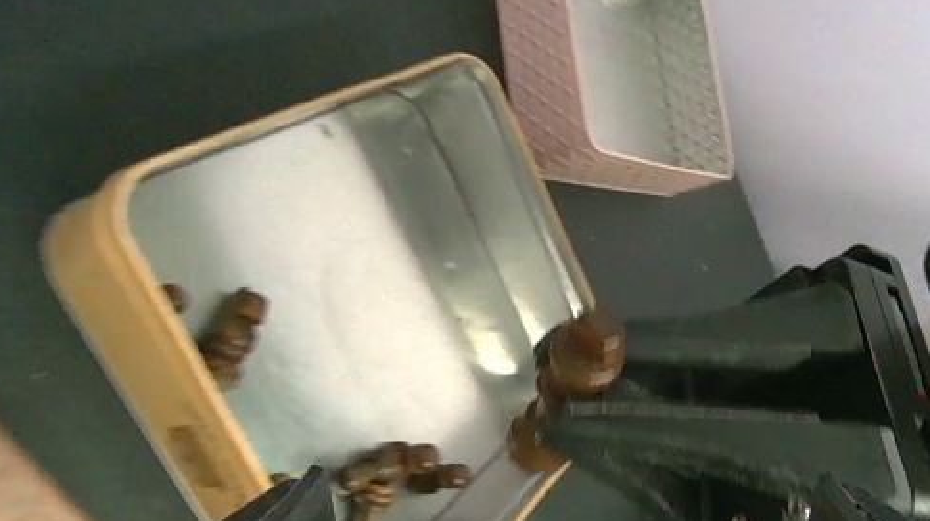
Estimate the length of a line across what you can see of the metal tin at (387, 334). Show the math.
True size ≈ 19.2 cm
Edges: (170, 471), (558, 227)
Apparent size = √((558 − 170)² + (471 − 227)²) = 458 px
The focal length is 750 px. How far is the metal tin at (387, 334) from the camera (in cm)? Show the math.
Depth = focal length × true size ÷ apparent size = 750 × 19.2 ÷ 458 = 31.4 cm
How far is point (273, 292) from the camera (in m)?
0.30
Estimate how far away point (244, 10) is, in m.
0.31
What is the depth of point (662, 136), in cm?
56.1
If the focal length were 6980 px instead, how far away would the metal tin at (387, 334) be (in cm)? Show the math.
Depth = focal length × true size ÷ apparent size = 6980 × 19.2 ÷ 458 = 292.6 cm
